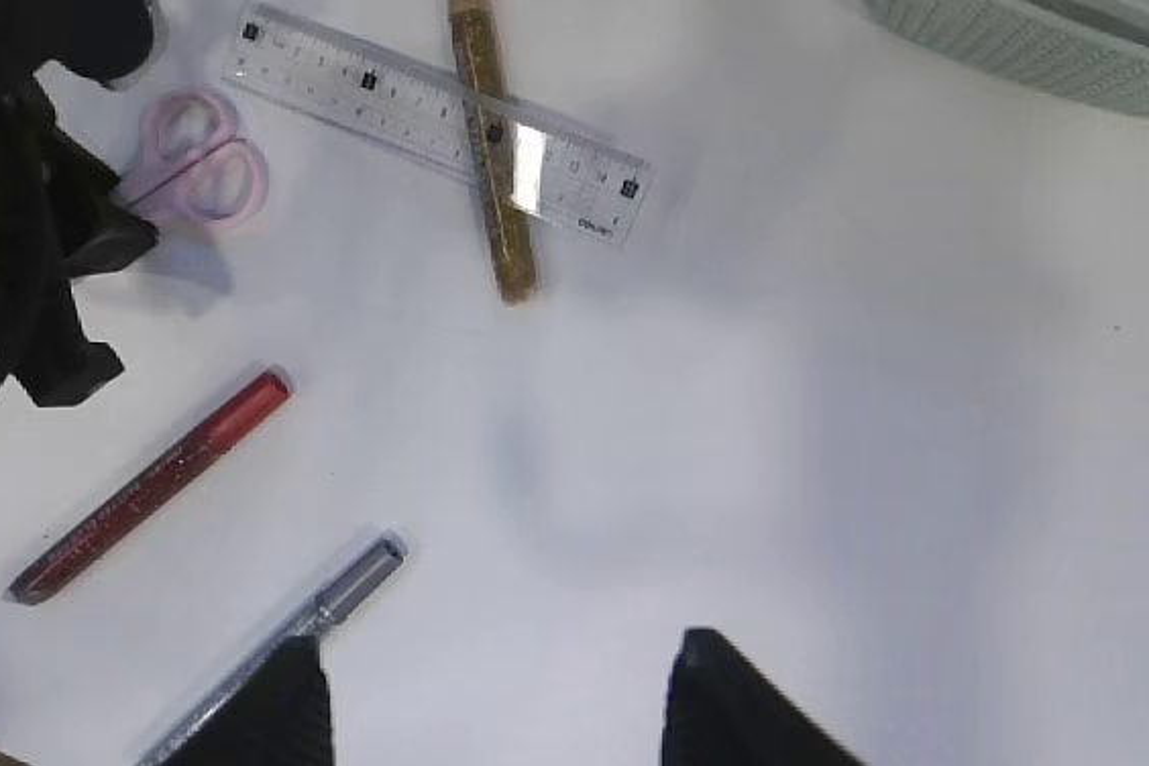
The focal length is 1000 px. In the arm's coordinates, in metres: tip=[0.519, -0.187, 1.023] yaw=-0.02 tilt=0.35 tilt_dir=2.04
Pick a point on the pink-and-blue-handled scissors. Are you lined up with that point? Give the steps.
Pink-and-blue-handled scissors: pixel (200, 174)
Spot straight below the gripper: (592, 447)
Gap right in the image: about -0.143 m
Gap up in the image: about 0.097 m
Image right, in the arm's axes = (cos(yaw), sin(yaw)) = (cos(-0.02), sin(-0.02)) = (1.000, -0.020)
Image up, in the arm's axes = (-sin(yaw), cos(yaw)) = (0.020, 1.000)
Move = gap right * image right + gap up * image up = -0.143 * (1.000, -0.020) + 0.097 * (0.020, 1.000) = (-0.141, 0.100) m
Goal = tip + move = (0.519, -0.187) + (-0.141, 0.100) = (0.378, -0.087) m
Distance to move = sqrt((-0.141)^2 + 0.100^2) = 0.173 m
Lined up (within 0.02 m)? 0.173 >= 0.02, so no
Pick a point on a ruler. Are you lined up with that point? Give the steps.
Ruler: pixel (304, 66)
Spot straight below the gripper: (592, 447)
Gap right in the image: about -0.104 m
Gap up in the image: about 0.134 m
Image right, in the arm's axes = (cos(yaw), sin(yaw)) = (cos(-0.02), sin(-0.02)) = (1.000, -0.020)
Image up, in the arm's axes = (-sin(yaw), cos(yaw)) = (0.020, 1.000)
Move = gap right * image right + gap up * image up = -0.104 * (1.000, -0.020) + 0.134 * (0.020, 1.000) = (-0.101, 0.136) m
Goal = tip + move = (0.519, -0.187) + (-0.101, 0.136) = (0.418, -0.051) m
Distance to move = sqrt((-0.101)^2 + 0.136^2) = 0.169 m
Lined up (within 0.02 m)? 0.169 >= 0.02, so no
